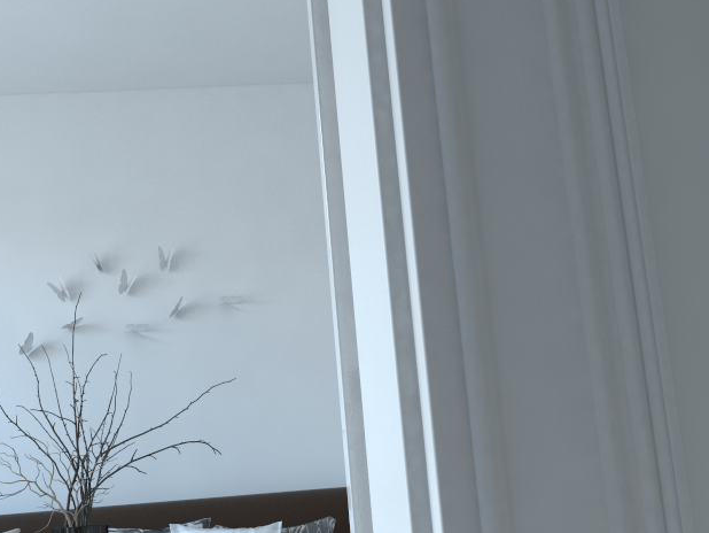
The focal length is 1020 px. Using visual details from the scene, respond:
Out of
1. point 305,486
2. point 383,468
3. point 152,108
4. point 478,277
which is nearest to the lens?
point 478,277

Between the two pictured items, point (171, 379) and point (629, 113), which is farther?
point (171, 379)

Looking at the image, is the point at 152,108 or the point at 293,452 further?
the point at 152,108

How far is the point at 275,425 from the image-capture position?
4.67 m

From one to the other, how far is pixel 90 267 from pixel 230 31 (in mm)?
1268

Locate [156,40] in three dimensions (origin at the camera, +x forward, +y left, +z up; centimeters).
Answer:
(448, 87, 99)

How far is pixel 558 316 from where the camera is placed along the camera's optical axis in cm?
72

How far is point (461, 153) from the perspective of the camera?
74 centimetres

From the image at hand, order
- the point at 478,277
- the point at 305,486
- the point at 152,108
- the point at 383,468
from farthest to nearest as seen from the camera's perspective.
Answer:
the point at 152,108
the point at 305,486
the point at 383,468
the point at 478,277

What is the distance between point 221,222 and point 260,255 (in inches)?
9.7

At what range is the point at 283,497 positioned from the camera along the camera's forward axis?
14.4 ft

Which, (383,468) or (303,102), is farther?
(303,102)

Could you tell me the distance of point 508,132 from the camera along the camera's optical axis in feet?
2.47

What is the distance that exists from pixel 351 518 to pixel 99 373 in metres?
3.83

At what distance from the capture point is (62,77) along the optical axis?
4754 millimetres

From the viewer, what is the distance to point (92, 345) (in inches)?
183

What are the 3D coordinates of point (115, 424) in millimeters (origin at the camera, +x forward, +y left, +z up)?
(4588, 1090, -719)

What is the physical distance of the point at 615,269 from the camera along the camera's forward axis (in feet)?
2.41

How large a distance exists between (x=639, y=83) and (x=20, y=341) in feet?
13.8

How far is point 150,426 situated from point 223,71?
1.70 metres

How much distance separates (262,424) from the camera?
466 centimetres

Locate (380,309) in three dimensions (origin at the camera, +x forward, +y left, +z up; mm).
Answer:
(803, -20, -34)

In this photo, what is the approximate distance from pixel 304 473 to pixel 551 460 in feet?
13.2
